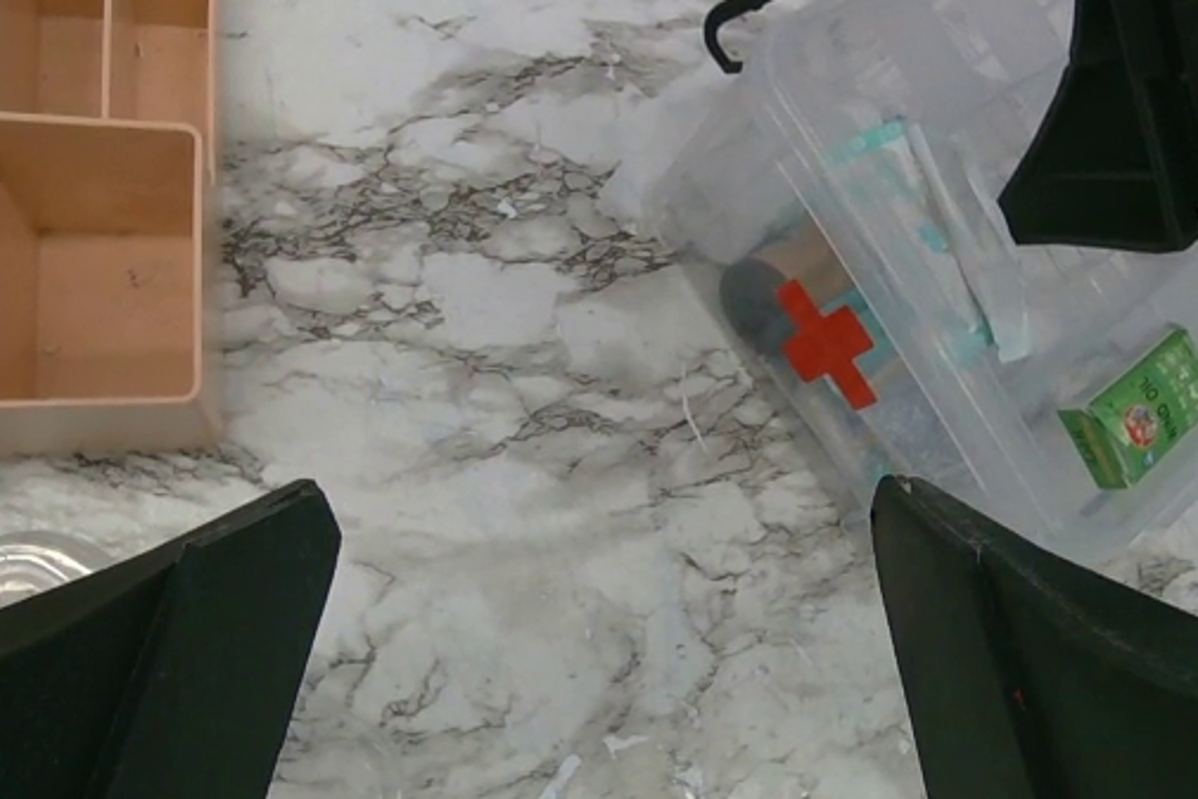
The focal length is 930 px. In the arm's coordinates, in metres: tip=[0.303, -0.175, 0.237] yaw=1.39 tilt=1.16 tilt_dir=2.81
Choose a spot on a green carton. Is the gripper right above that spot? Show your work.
Green carton: at (1142, 411)
Spot straight below the gripper: (429, 574)
Offset right in the image: about 0.225 m
Offset up in the image: about 0.051 m
Image right, in the arm's axes = (cos(yaw), sin(yaw)) = (cos(1.39), sin(1.39)) = (0.180, 0.984)
Image up, in the arm's axes = (-sin(yaw), cos(yaw)) = (-0.984, 0.180)
Move = offset right * image right + offset up * image up = 0.225 * (0.180, 0.984) + 0.051 * (-0.984, 0.180) = (-0.010, 0.231) m
New position = tip + move = (0.303, -0.175) + (-0.010, 0.231) = (0.293, 0.056) m
Distance to move = sqrt((-0.010)^2 + 0.231^2) = 0.231 m
Lined up (within 0.02 m)? 0.231 >= 0.02, so no
